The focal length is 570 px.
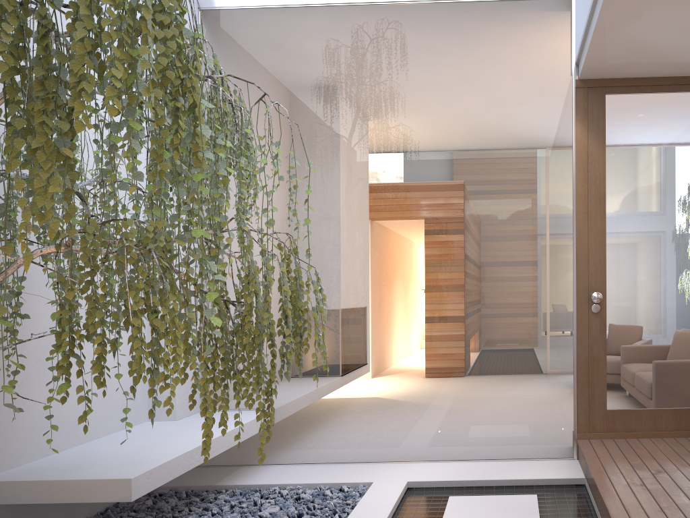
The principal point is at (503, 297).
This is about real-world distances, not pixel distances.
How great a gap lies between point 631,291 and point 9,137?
11.0ft

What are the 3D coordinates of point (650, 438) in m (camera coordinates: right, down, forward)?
(1.02, 0.96, 3.87)

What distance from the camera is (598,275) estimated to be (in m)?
3.88

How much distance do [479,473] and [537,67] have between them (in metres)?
2.73

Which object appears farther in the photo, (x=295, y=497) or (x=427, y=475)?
(x=427, y=475)

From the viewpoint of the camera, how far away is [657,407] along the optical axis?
3.89 meters

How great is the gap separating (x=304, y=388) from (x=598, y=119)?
8.90 ft

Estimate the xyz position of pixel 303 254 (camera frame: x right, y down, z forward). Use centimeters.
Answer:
(-139, -29, 391)

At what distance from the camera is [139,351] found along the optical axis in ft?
4.71

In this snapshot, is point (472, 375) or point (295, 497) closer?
point (295, 497)

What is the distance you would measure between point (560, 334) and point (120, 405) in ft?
9.02

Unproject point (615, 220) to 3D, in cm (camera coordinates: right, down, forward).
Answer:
(75, -53, 388)

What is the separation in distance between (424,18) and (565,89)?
1091 mm

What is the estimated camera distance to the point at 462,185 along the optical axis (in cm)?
389

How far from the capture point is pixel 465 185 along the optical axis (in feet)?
12.8

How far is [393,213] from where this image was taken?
3.90 meters

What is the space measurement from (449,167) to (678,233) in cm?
164

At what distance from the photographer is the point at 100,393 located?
3.22m

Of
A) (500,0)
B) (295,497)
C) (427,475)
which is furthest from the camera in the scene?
(500,0)

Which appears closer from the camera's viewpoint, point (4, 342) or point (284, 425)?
point (4, 342)

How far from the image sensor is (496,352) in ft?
12.8

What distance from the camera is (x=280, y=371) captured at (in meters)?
1.85

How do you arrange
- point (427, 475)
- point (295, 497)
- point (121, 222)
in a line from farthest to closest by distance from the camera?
point (427, 475)
point (295, 497)
point (121, 222)
